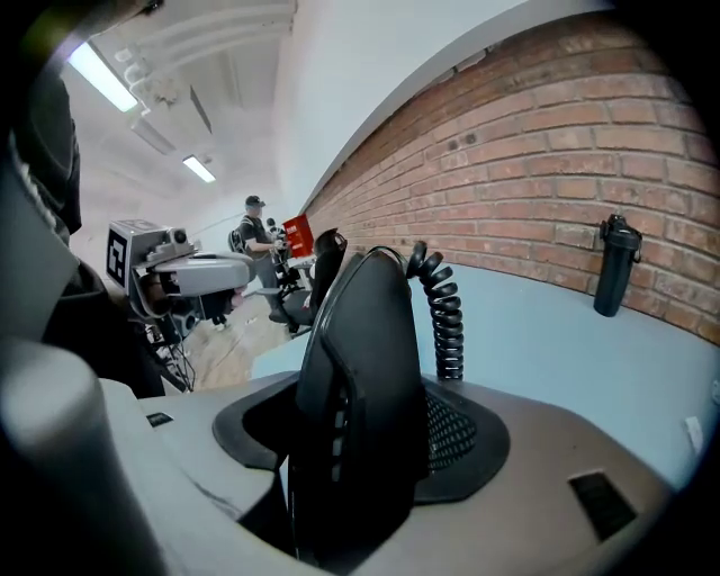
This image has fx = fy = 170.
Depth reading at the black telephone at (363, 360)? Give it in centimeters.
approx. 9.0 cm

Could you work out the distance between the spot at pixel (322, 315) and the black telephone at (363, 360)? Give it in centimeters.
approx. 3.4 cm

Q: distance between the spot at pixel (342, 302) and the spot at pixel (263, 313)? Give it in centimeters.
approx. 275.6 cm

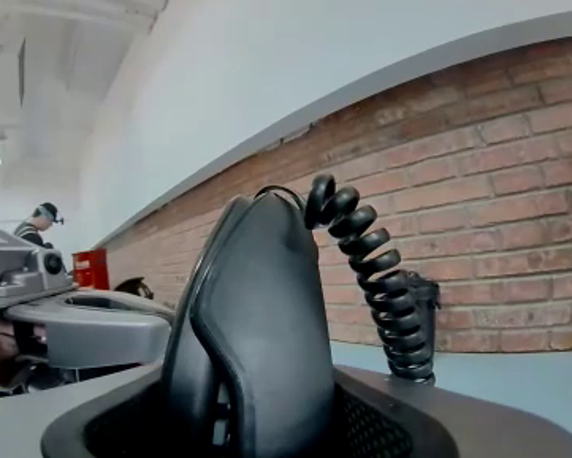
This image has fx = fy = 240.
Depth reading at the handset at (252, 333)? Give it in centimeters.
approx. 8.6 cm

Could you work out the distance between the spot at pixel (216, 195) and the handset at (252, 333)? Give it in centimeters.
approx. 104.7 cm

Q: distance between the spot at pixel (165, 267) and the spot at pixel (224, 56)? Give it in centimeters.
approx. 125.0 cm

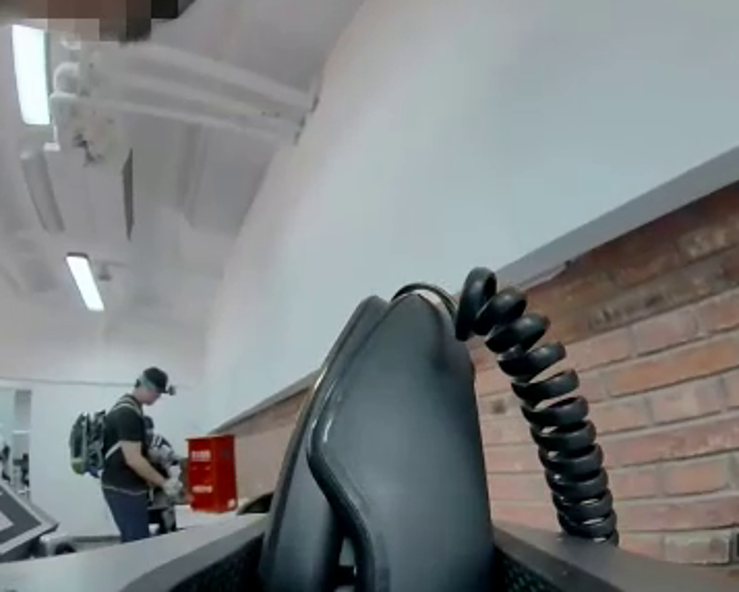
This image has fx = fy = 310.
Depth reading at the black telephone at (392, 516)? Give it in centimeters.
approx. 6.8 cm

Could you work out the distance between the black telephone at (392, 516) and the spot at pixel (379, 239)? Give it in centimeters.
approx. 82.9 cm

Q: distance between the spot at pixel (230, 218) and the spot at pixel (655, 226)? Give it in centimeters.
approx. 281.9 cm

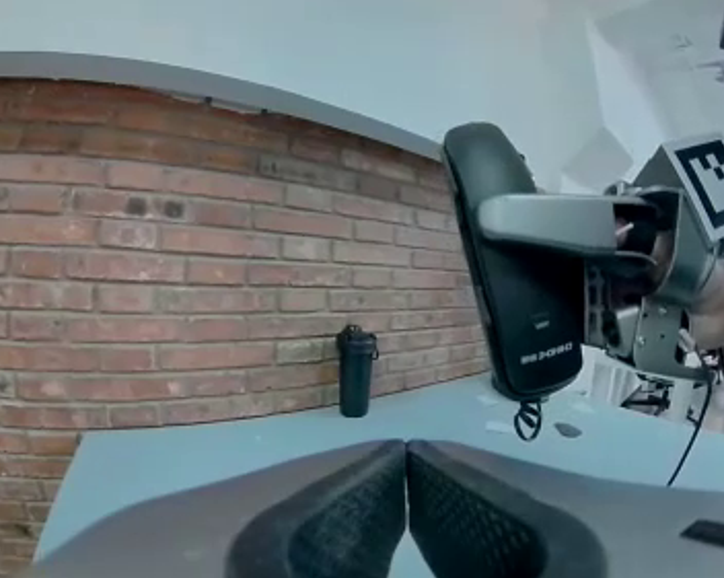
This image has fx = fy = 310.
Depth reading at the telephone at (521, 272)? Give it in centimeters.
approx. 15.9 cm

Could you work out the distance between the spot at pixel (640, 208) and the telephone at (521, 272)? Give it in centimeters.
approx. 7.5 cm

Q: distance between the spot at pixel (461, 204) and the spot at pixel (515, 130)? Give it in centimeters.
approx. 89.9 cm

